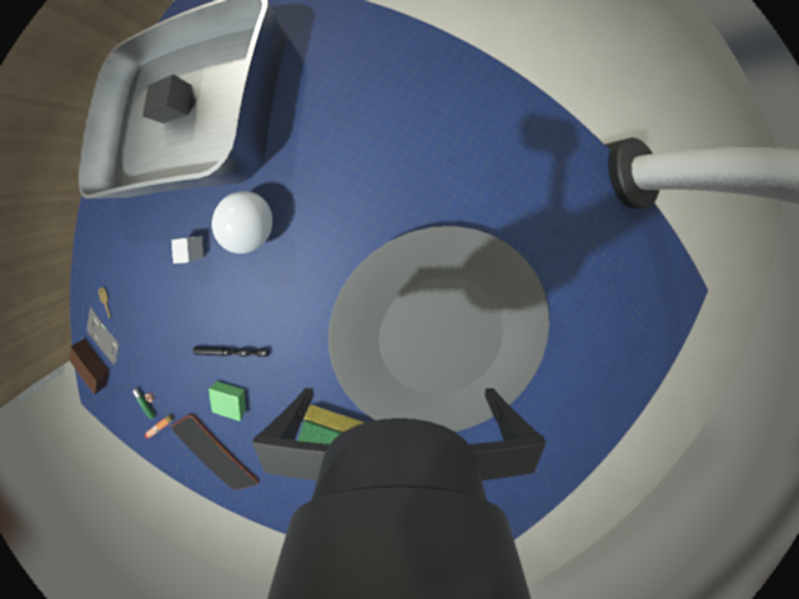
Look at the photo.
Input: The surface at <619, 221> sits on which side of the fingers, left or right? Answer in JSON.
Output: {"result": "right"}
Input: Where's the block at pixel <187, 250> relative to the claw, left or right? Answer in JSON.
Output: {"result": "left"}
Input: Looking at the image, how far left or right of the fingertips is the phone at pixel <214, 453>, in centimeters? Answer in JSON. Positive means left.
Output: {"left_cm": 27.8}
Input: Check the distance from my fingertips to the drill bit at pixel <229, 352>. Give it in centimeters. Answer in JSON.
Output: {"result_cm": 22.6}
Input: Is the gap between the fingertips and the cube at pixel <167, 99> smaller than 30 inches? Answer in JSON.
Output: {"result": true}
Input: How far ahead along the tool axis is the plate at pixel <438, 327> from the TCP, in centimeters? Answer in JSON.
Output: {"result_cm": 12.8}
